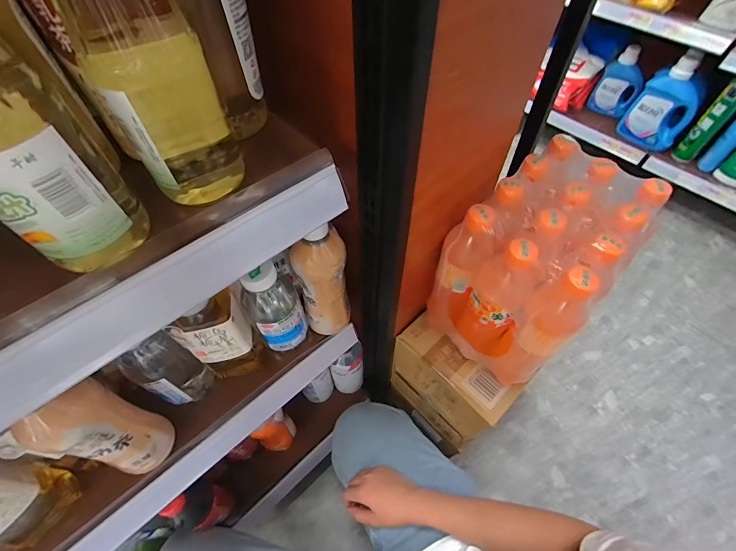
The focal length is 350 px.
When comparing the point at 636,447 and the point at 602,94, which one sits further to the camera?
the point at 602,94

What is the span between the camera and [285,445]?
0.70 meters

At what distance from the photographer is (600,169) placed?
0.43 m

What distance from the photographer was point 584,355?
3.336ft

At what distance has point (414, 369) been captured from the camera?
0.59m

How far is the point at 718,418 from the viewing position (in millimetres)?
902

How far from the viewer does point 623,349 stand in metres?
1.03

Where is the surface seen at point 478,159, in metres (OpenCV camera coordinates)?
(0.144, -0.152, 0.462)

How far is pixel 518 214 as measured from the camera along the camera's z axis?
39.6 cm

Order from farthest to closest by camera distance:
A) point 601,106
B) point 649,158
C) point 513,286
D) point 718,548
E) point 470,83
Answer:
1. point 601,106
2. point 649,158
3. point 718,548
4. point 470,83
5. point 513,286

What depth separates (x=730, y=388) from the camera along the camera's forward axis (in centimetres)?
93.0

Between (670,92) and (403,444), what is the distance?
4.494ft

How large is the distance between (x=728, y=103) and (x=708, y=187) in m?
0.26

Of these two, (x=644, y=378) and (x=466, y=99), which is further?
(x=644, y=378)

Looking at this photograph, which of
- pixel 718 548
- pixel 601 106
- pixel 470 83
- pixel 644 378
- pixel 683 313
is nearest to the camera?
pixel 470 83

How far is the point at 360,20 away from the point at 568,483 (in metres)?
1.01

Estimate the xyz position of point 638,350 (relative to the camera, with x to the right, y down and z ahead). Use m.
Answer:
(0.784, 0.216, 1.023)

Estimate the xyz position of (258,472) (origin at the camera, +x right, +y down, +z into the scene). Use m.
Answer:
(-0.229, 0.415, 0.741)

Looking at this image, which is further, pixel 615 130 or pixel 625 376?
pixel 615 130

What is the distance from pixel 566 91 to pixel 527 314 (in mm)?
1474

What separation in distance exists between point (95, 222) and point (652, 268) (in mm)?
1436

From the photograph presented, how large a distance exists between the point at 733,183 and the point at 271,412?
1497 millimetres

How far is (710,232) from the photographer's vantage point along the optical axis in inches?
47.05
